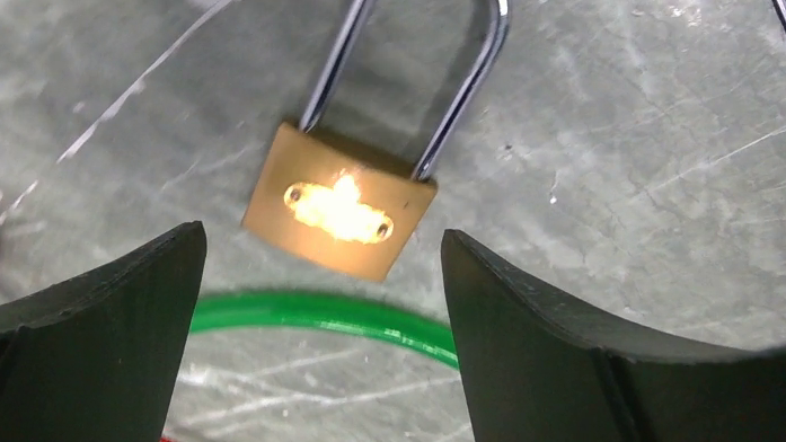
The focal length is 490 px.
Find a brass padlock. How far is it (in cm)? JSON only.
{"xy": [339, 202], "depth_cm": 16.3}
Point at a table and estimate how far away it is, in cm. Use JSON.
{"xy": [656, 77], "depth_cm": 15.2}
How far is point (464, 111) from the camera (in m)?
0.161
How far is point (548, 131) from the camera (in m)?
0.163
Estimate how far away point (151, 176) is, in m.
0.185
